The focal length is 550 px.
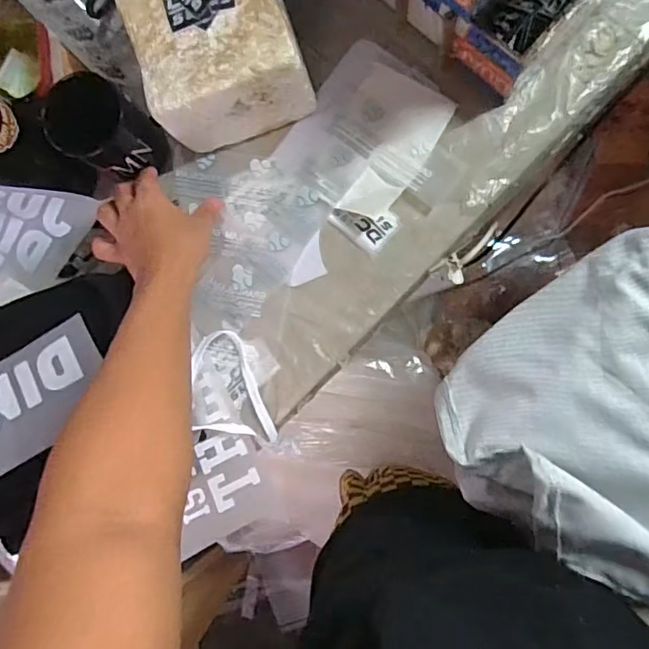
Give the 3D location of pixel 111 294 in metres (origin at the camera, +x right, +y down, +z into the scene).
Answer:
(-0.204, -0.030, 0.526)

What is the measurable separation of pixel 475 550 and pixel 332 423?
357 millimetres

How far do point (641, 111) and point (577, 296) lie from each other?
42.14 inches

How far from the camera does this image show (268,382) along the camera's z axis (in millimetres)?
557

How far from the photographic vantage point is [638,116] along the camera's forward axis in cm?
122.5

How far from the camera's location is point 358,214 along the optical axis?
21.66 inches

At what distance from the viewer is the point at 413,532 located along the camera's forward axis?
44.6 cm

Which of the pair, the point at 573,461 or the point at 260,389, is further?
the point at 260,389

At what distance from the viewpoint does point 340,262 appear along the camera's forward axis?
21.95 inches

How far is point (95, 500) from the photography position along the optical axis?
0.311 meters

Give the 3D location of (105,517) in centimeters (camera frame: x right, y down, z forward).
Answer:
(-12.0, 10.6, 30.5)

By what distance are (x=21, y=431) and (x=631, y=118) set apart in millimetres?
1352

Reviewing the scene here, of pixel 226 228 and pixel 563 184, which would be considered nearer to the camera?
pixel 226 228

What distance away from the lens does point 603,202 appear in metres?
1.121

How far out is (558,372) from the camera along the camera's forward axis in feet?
1.292

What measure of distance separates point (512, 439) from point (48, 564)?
303 mm

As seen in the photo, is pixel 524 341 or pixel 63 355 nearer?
pixel 524 341

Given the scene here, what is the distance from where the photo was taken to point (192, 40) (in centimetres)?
47.0

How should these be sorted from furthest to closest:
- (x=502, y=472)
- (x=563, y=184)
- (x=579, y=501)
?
(x=563, y=184) > (x=502, y=472) > (x=579, y=501)

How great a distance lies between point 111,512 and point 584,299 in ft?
1.152

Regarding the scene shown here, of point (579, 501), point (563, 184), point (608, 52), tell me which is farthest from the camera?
point (563, 184)

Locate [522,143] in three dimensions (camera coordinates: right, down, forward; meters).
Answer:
(0.192, -0.176, 0.523)

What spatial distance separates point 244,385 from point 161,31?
1.099 feet
